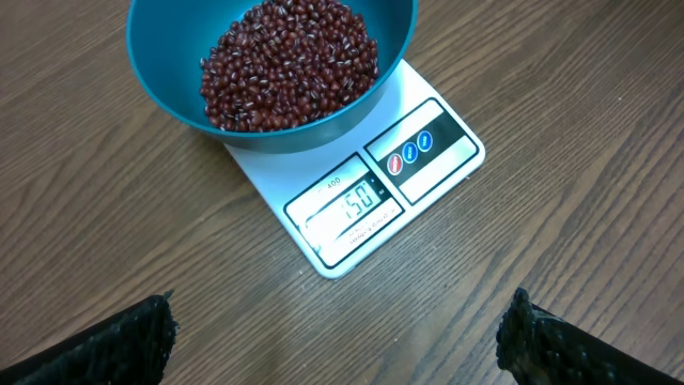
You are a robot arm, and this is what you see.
1. how far away is the spot at (572, 263) from the camera in this shot
Use m. Number only.
0.241
2. I need to know: is the spot at (88, 356) over 0.04 m from the camera? (yes/no)
Yes.
3. camera to the spot at (344, 209) distance pls
Use m. Number only.
0.245
4. What distance separates the spot at (103, 291) from the camera in m? Number only.
0.253
5. Work out how far the spot at (271, 43) is from the camera's viewpoint. Use m. Number only.
0.250
6. How much is the distance from the spot at (103, 291) to the spot at (537, 196) in m? Number only.
0.329
7. What's the depth to the spot at (322, 172) in m? Number only.
0.251
